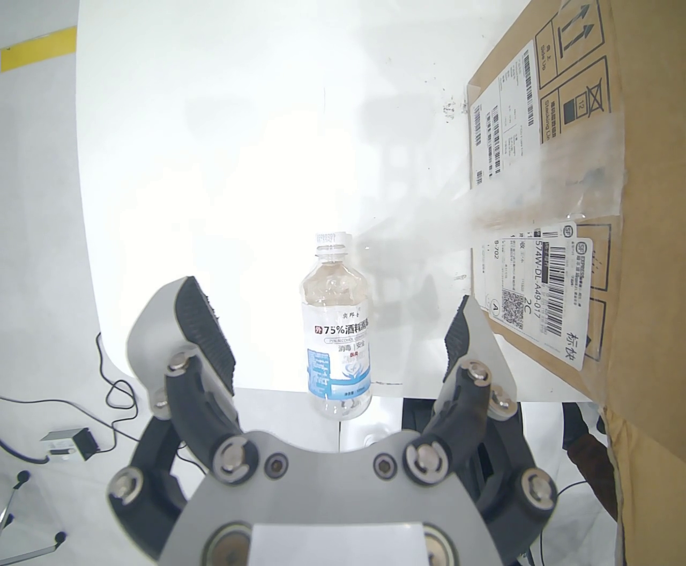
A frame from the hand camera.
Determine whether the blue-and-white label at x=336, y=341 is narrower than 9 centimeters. yes
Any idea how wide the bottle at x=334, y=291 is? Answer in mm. Approximately 60 millimeters.
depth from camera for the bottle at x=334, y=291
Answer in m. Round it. Depth: 0.23 meters.
